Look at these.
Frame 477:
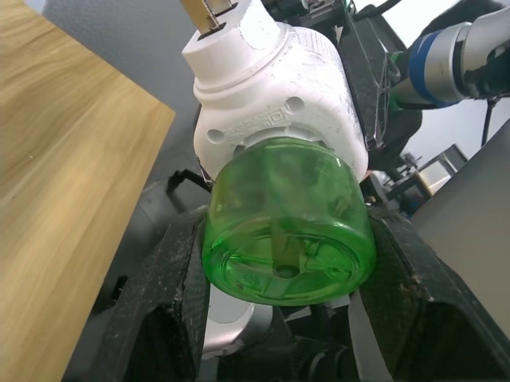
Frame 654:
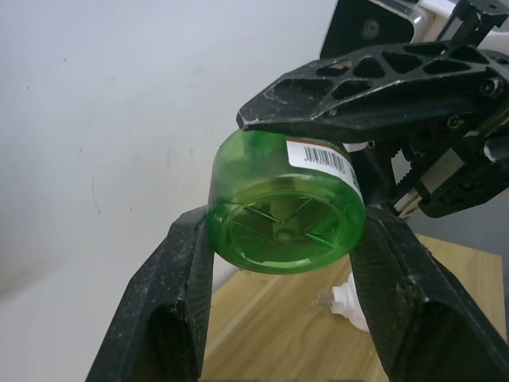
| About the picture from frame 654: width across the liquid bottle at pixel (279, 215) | 41 mm |
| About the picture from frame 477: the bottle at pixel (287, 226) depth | 67 mm |
